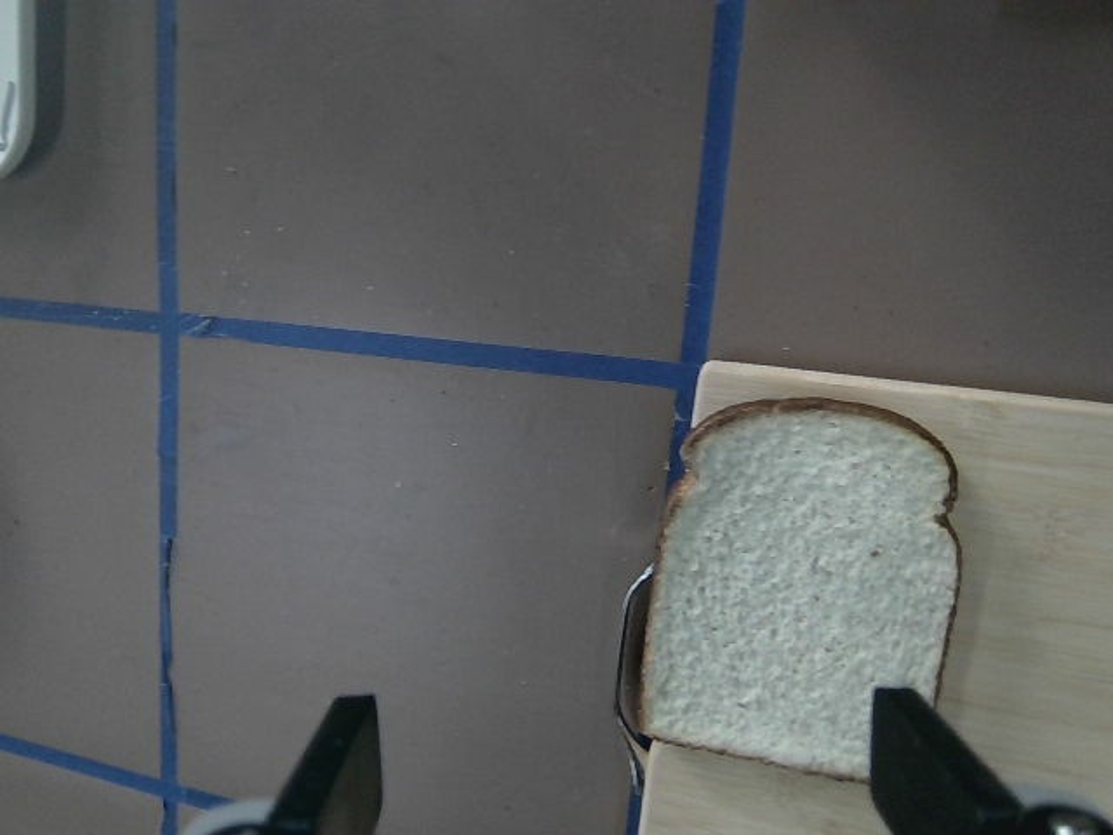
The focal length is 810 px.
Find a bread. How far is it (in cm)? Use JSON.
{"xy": [806, 581], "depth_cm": 28.5}
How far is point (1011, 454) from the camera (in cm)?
27.2
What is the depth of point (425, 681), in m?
0.361
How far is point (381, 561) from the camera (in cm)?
35.7
